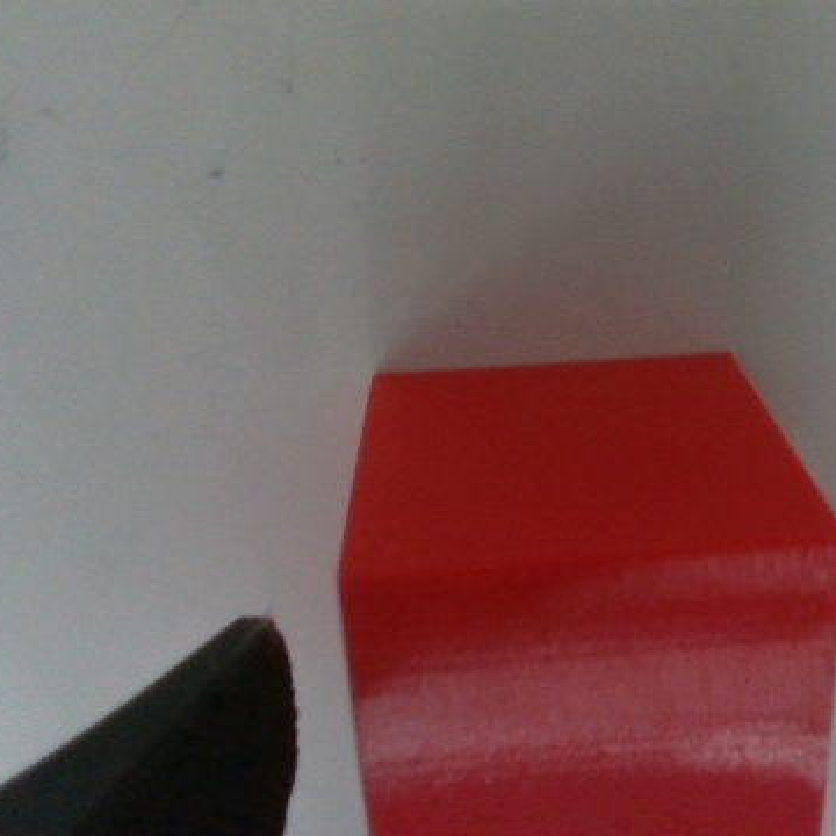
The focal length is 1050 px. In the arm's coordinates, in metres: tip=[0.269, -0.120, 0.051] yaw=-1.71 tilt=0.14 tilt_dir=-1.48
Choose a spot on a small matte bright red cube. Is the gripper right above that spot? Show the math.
Small matte bright red cube: at (588, 593)
Going straight down, the gripper lands at: (609, 705)
Gap right in the picture ≈ -0.005 m
Gap up in the picture ≈ 0.022 m
Picture right, in the arm's axes = (cos(yaw), sin(yaw)) = (cos(-1.71), sin(-1.71)) = (-0.139, -0.990)
Picture up, in the arm's axes = (-sin(yaw), cos(yaw)) = (0.990, -0.139)
Move = gap right * picture right + gap up * picture up = -0.005 * (-0.139, -0.990) + 0.022 * (0.990, -0.139) = (0.022, 0.002) m
Goal = tip + move = (0.269, -0.120) + (0.022, 0.002) = (0.291, -0.118) m
Distance to move = sqrt(0.022^2 + 0.002^2) = 0.022 m
Lined up (within 0.02 m)? 0.022 >= 0.02, so no
